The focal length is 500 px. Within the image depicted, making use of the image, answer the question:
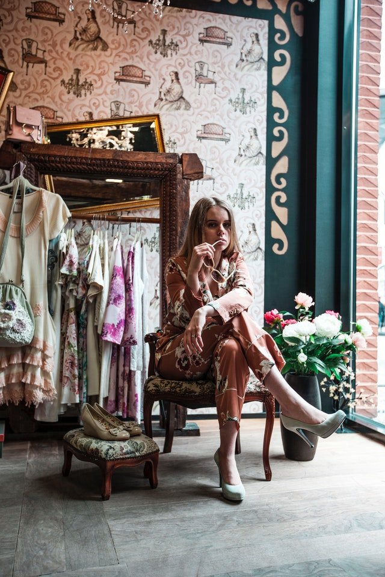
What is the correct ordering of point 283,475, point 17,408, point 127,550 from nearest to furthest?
point 127,550, point 283,475, point 17,408

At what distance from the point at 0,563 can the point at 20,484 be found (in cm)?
66

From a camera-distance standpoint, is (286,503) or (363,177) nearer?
(286,503)

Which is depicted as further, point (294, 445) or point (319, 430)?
point (294, 445)

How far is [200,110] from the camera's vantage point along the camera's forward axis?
340cm

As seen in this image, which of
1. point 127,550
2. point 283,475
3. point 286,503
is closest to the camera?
point 127,550

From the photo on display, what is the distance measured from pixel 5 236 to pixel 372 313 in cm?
225

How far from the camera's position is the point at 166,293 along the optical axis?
2943 mm

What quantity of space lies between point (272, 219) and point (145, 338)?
147 centimetres

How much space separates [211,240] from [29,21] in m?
2.00

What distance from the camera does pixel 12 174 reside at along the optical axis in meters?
2.81

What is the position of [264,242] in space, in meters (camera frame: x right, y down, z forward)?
(0.51, -0.33, 3.52)

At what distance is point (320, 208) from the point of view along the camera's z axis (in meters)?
3.39

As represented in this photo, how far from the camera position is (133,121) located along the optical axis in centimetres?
323

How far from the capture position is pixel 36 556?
1.47 metres

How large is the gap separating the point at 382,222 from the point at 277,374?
1536 millimetres

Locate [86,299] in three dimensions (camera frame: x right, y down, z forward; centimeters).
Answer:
(-61, 6, 285)

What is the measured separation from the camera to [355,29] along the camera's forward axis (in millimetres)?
3342

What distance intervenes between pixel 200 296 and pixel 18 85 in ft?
6.39

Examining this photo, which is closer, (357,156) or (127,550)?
(127,550)

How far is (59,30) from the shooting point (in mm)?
3195

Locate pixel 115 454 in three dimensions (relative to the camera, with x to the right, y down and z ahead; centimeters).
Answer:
(-30, 64, 193)

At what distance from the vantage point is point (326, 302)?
3369 millimetres
